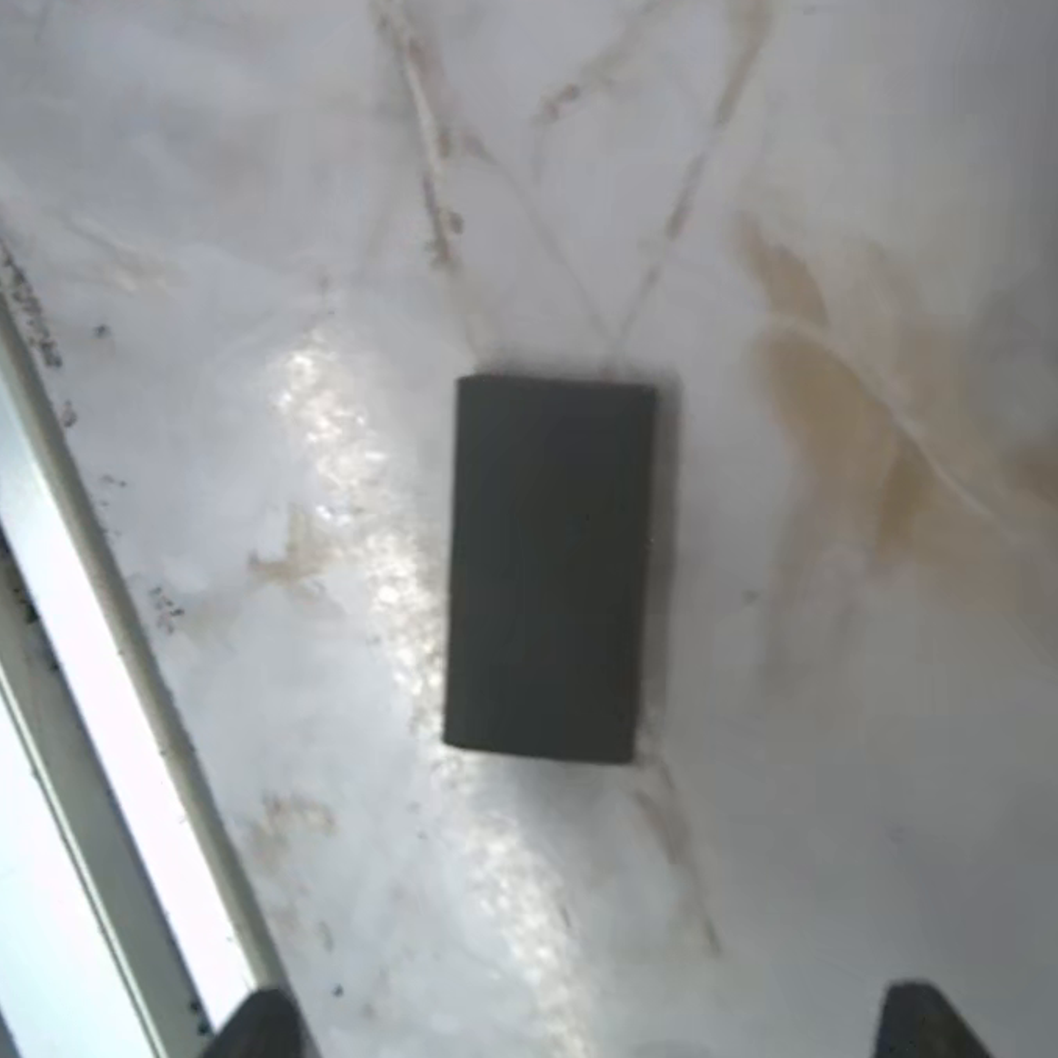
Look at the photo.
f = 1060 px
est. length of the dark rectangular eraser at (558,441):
4.4cm
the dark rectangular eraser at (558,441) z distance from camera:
12.8cm
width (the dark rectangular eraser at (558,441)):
2.4cm
